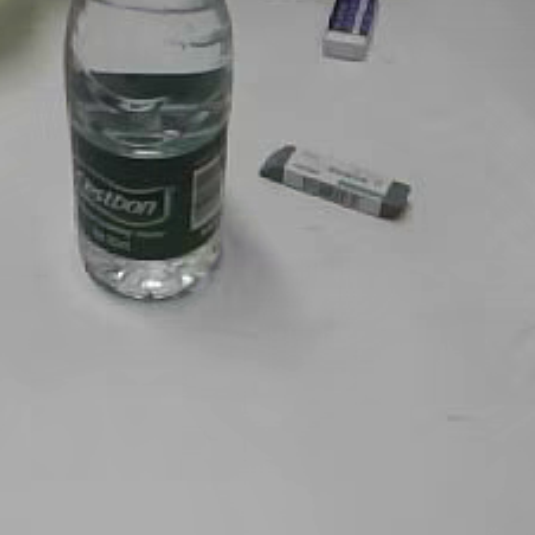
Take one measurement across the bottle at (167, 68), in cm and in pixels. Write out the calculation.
Actual size ~ 5.4 cm
Endpoints: (67, 68), (233, 68)
Size in pixels = 233 - 67 = 166 px
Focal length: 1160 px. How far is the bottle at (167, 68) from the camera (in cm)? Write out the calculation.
Depth = focal length * actual size / size in pixels = 1160 * 5.4 / 166 = 37.7 cm
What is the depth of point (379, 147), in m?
0.52
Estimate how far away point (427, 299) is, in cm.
46.1
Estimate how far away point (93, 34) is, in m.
0.37
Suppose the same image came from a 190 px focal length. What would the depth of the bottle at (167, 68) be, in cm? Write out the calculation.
Depth = focal length * actual size / size in pixels = 190 * 5.4 / 166 = 6.2 cm
